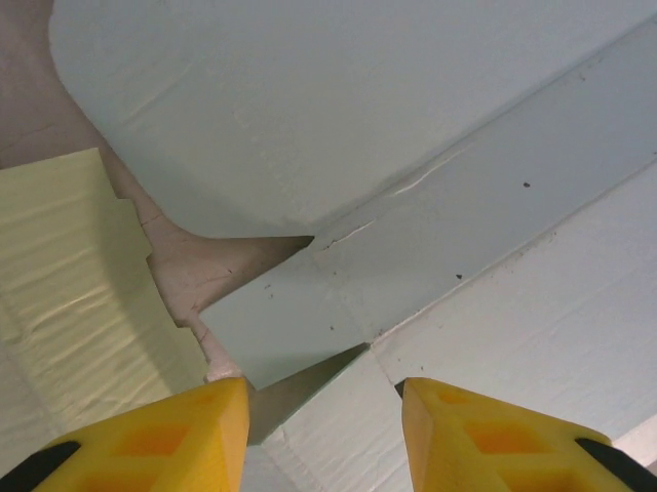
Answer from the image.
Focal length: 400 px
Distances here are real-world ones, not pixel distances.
<question>How far are the spot at (146,15) and the spot at (288,110) from each other? Use a full sentence.</question>
<answer>The vector from the spot at (146,15) to the spot at (288,110) has a length of 5 cm.</answer>
<question>Measure the straight-line distance from the spot at (226,217) to the spot at (165,277). Use a full sentence.</question>
<answer>The real-world distance between the spot at (226,217) and the spot at (165,277) is approximately 3 cm.</answer>
<question>Straight-line distance, the spot at (142,171) to the spot at (108,329)? Use a full sentence.</question>
<answer>From the spot at (142,171) to the spot at (108,329) it is 5 cm.</answer>
<question>Find the distance between the spot at (165,277) and the camera. Use a full sentence.</question>
<answer>The distance between the lens and the spot at (165,277) is 13 cm.</answer>
<question>Let me know the depth of the spot at (146,15). Use a full sentence.</question>
<answer>From the look of it, the spot at (146,15) is 11 cm from the camera.</answer>
<question>Say whether the spot at (226,217) is located less than 7 cm from the camera that shot this.</question>
<answer>no</answer>
